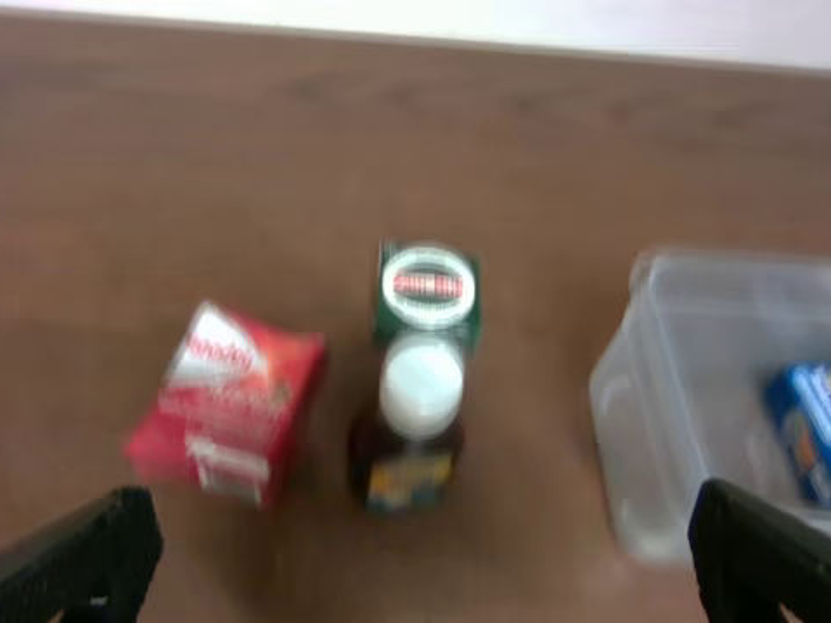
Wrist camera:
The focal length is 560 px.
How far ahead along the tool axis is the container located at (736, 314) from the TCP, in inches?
Roughly 7.9in
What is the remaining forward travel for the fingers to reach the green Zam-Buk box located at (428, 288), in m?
Roughly 0.240m
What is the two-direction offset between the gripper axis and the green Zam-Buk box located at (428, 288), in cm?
1.0cm right; 6.4cm down
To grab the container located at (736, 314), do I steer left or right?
Right
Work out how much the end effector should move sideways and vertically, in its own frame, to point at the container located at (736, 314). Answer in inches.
7.0in right; 2.4in down
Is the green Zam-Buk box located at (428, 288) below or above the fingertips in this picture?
Above
